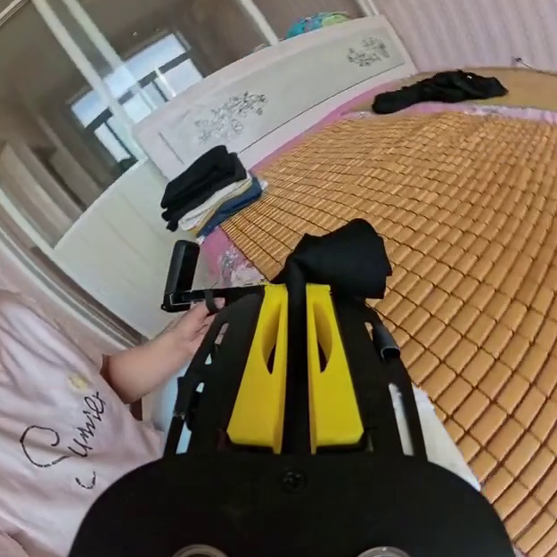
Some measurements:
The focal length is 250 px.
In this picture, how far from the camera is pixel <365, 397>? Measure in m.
Approx. 0.064 metres.
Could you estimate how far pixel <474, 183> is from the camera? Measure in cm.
Approx. 39.2 centimetres.
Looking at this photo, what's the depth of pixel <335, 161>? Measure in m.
Approx. 0.767 metres.
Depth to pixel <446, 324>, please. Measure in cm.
Approx. 26.4 centimetres.
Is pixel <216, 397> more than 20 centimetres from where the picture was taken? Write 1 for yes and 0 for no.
0
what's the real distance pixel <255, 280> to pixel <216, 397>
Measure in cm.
Approx. 49.0 centimetres.
